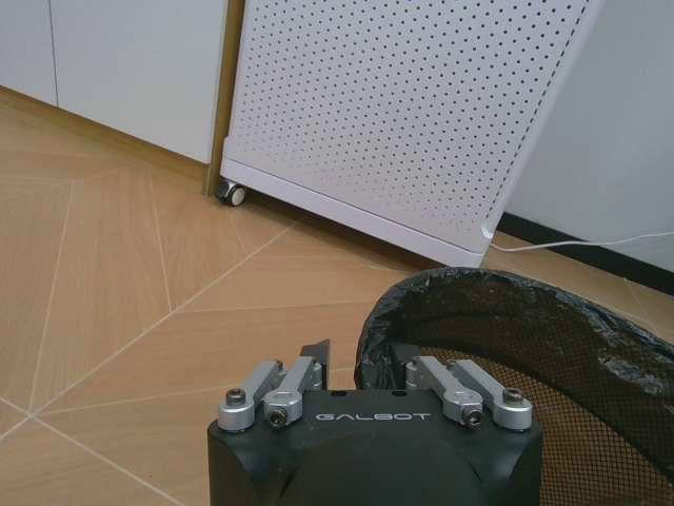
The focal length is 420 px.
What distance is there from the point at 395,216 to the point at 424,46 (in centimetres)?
28.4

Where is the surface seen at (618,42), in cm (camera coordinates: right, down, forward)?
(63.9, -49.3, 94.0)

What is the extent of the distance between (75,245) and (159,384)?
1.043 ft

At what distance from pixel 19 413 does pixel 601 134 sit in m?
1.23

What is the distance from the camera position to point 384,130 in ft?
2.35

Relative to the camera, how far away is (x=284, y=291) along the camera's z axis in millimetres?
674

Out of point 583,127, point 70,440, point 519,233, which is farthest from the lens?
point 519,233

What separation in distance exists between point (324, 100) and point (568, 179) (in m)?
0.72

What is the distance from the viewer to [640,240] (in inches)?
42.47

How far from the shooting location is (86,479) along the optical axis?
0.35m

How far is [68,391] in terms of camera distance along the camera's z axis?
1.386 feet

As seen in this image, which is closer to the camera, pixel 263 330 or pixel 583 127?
pixel 263 330

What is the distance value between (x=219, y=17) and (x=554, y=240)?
0.98 meters

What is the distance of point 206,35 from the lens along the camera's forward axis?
2.444 ft

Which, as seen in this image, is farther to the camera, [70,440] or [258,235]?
[258,235]

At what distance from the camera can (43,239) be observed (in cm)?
62.8

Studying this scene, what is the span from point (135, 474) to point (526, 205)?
110.0 cm

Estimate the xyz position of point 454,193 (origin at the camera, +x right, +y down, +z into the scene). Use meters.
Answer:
(0.200, -0.113, 0.718)

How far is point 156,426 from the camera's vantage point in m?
0.41

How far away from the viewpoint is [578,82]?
3.261 feet

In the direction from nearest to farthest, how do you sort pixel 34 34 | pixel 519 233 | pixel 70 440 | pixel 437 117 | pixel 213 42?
pixel 70 440, pixel 437 117, pixel 213 42, pixel 34 34, pixel 519 233

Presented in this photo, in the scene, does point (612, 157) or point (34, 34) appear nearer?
point (34, 34)

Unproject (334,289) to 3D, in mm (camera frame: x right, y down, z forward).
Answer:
(-7, 52, 717)
